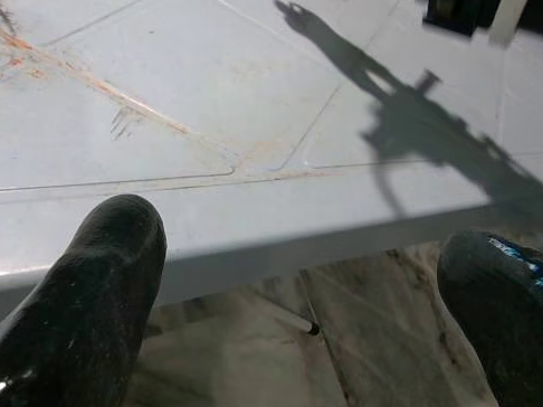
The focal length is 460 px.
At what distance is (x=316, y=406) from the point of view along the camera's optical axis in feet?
2.925

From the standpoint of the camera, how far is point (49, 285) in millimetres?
66

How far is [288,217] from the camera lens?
0.655 ft

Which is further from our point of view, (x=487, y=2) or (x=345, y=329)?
(x=345, y=329)

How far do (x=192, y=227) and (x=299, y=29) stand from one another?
178mm

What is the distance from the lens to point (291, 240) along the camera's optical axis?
0.638 feet

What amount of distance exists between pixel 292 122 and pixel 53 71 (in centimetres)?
11.4

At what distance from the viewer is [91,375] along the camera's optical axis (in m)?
0.064

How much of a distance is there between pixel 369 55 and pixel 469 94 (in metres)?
0.091

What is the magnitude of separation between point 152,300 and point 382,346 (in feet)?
3.354

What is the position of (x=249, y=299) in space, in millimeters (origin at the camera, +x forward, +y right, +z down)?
(959, -48, 205)

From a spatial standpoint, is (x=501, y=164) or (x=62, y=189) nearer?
(x=62, y=189)

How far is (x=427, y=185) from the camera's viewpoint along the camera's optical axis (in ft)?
0.832

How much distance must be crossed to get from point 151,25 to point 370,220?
15.2 cm

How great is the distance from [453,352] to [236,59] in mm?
1075

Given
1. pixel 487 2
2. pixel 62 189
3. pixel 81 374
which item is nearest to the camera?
pixel 81 374

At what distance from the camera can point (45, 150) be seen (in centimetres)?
17.0

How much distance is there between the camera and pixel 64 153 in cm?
17.3

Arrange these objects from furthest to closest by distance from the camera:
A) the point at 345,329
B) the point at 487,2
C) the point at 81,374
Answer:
the point at 345,329 → the point at 487,2 → the point at 81,374

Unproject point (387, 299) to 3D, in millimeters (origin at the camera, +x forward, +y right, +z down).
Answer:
(1113, 285, 239)

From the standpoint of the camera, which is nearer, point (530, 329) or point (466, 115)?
point (530, 329)

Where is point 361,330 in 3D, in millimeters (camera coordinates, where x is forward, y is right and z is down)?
(1028, 205, 292)

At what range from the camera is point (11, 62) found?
18.7 centimetres
